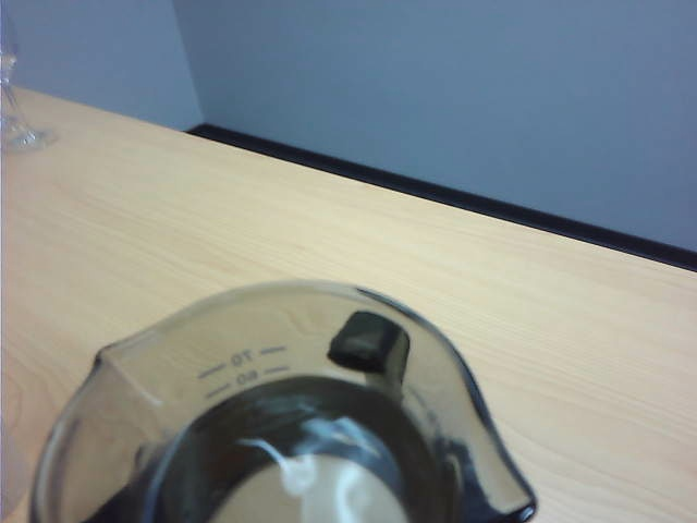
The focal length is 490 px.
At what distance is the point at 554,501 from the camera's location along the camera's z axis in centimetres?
27.4

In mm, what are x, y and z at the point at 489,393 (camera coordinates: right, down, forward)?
(90, 89, 331)

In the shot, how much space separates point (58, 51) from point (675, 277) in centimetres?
200.6

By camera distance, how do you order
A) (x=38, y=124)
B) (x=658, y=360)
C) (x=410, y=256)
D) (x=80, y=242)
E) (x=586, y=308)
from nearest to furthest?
(x=658, y=360)
(x=586, y=308)
(x=410, y=256)
(x=80, y=242)
(x=38, y=124)

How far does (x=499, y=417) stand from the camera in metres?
0.316

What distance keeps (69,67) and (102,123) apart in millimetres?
1334

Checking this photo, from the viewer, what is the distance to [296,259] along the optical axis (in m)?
0.456

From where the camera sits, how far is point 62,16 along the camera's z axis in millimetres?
1713

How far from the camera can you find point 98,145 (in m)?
0.677

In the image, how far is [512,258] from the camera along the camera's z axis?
439mm

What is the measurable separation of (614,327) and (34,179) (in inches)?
25.55

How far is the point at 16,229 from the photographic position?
20.55 inches

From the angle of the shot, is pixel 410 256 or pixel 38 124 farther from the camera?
pixel 38 124

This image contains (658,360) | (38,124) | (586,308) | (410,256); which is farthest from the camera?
(38,124)

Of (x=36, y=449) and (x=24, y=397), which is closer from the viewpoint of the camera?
(x=36, y=449)

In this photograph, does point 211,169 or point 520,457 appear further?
point 211,169

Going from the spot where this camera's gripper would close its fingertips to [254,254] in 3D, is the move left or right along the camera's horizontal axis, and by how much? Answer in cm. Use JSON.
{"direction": "left", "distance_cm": 8.6}

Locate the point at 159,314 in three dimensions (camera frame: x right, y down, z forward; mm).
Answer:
(-160, 45, 407)

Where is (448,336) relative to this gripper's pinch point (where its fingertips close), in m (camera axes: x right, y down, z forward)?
(0.079, 0.020, 0.276)

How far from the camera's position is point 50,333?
39.7 cm

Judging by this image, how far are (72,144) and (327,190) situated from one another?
0.391m

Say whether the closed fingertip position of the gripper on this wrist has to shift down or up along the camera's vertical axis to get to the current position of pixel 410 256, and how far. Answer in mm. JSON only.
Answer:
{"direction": "up", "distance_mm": 40}

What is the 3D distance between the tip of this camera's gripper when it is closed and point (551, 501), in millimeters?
235

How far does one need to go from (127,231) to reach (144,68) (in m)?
1.818

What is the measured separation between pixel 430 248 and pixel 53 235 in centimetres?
38.0

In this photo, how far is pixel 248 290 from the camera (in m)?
0.425

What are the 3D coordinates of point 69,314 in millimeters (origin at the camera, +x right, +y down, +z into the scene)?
(-238, 45, 414)
